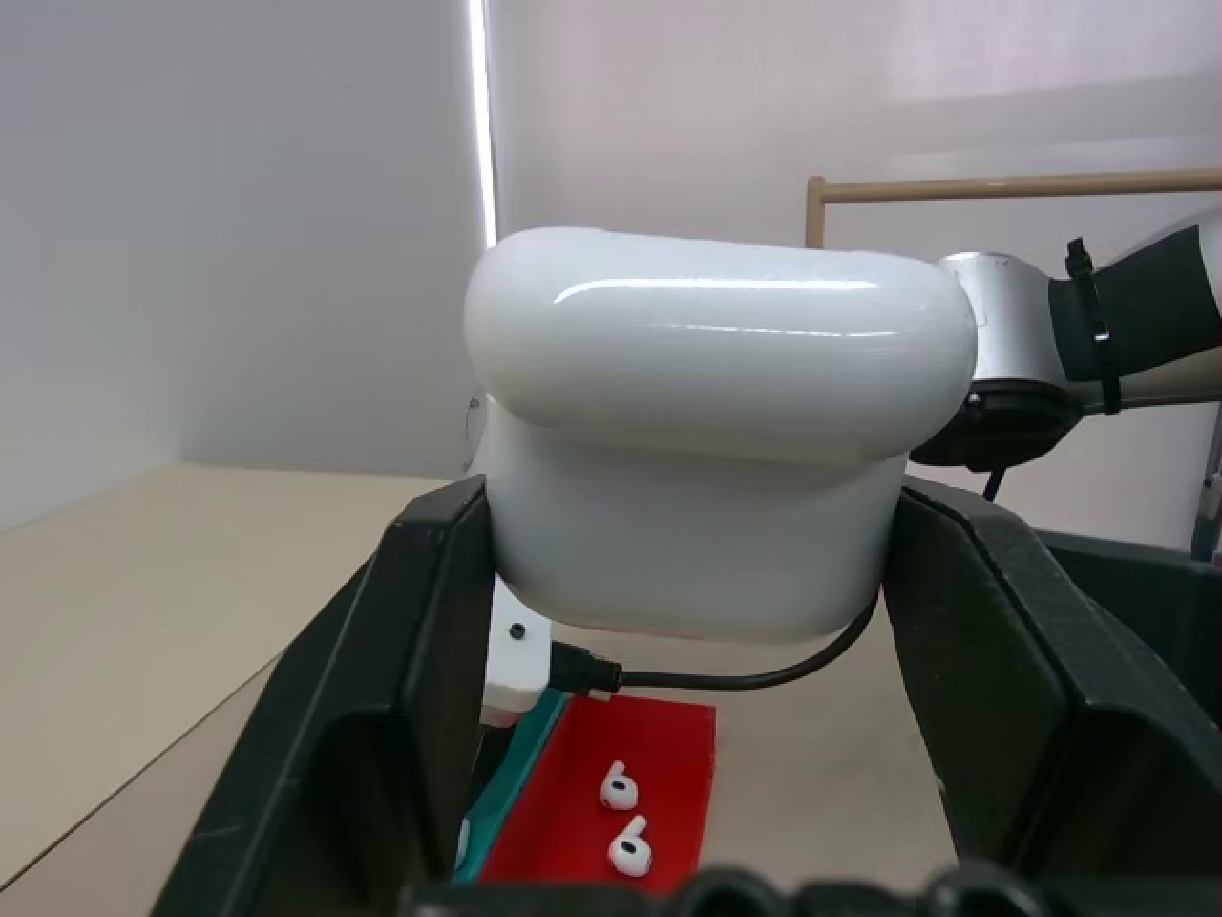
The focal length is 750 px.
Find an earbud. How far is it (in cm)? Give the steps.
Location: (617, 793)
Opposite edges: (619, 761), (619, 809)
Apparent size = 809 - 761 = 48 px
Real size ≈ 2.2 cm
Distance from the camera = focal length * real size / apparent size = 750 * 2.2 / 48 = 34.4 cm
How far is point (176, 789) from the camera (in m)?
0.359
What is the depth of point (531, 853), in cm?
30.4
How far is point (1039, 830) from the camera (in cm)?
6.4
